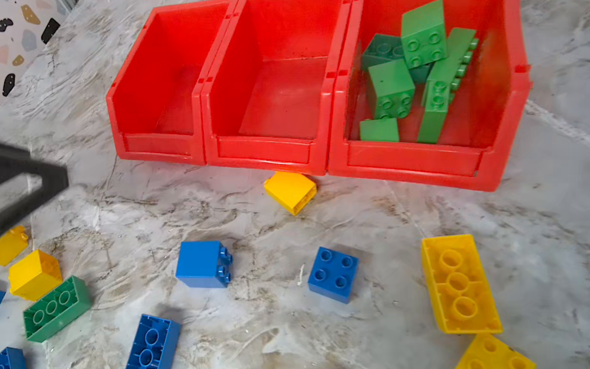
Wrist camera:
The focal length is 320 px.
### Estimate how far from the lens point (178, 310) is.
roughly 0.280 m

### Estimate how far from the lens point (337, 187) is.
roughly 0.324 m

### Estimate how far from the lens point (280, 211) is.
roughly 0.319 m

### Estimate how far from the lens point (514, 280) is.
roughly 0.268 m

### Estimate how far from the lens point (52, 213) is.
roughly 0.359 m

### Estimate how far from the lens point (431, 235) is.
roughly 0.291 m

